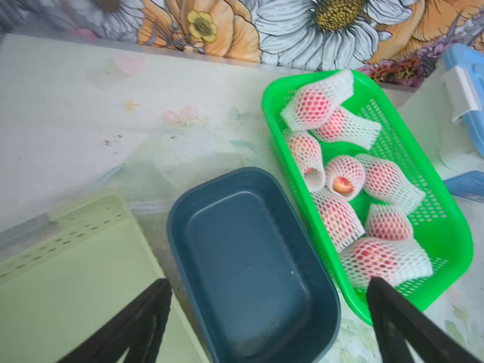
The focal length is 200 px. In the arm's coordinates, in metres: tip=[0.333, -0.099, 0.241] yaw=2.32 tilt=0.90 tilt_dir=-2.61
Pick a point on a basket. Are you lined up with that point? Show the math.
Basket: pixel (438, 220)
Spot straight below the gripper: (231, 275)
Error right in the image ≈ 0.347 m
Error up in the image ≈ 0.079 m
Image right, in the arm's axes = (cos(yaw), sin(yaw)) = (cos(2.32), sin(2.32)) = (-0.681, 0.732)
Image up, in the arm's axes = (-sin(yaw), cos(yaw)) = (-0.732, -0.681)
Move = error right × image right + error up × image up = 0.347 × (-0.681, 0.732) + 0.079 × (-0.732, -0.681) = (-0.294, 0.200) m
New position = tip + move = (0.333, -0.099) + (-0.294, 0.200) = (0.039, 0.101) m
Distance to move = √((-0.294)² + 0.200²) = 0.356 m
Lined up (within 0.02 m)? 0.356 ≥ 0.02, so no
